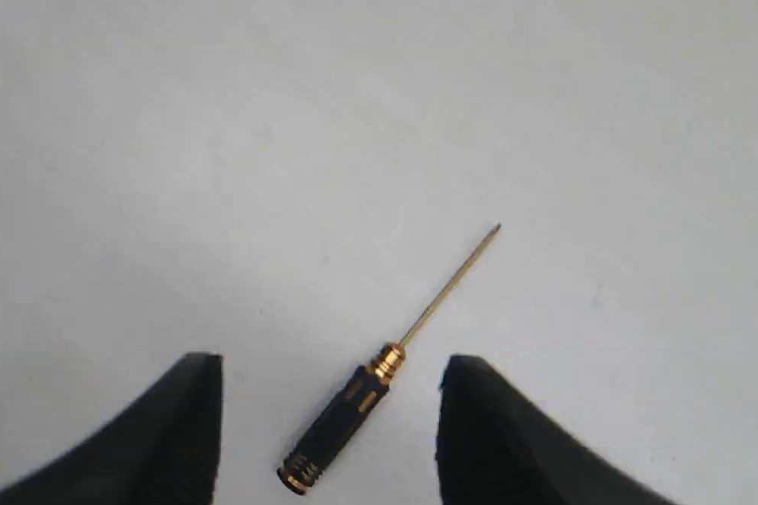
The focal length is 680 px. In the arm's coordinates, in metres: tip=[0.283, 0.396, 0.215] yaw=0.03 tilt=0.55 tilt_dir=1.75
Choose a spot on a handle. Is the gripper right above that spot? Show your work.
Handle: pixel (340, 424)
Where the gripper would land: (363, 382)
Offset right in the image ≈ -0.011 m
Offset up in the image ≈ -0.021 m
Image right, in the arm's axes = (cos(yaw), sin(yaw)) = (cos(0.03), sin(0.03)) = (1.000, 0.030)
Image up, in the arm's axes = (-sin(yaw), cos(yaw)) = (-0.030, 1.000)
Move = offset right · image right + offset up · image up = -0.011 · (1.000, 0.030) + (-0.021) · (-0.030, 1.000) = (-0.010, -0.021) m
Goal = tip + move = (0.283, 0.396) + (-0.010, -0.021) = (0.273, 0.375) m
Length of the move = √((-0.010)² + (-0.021)²) = 0.023 m
Lined up (within 0.02 m)? 0.023 ≥ 0.02, so no
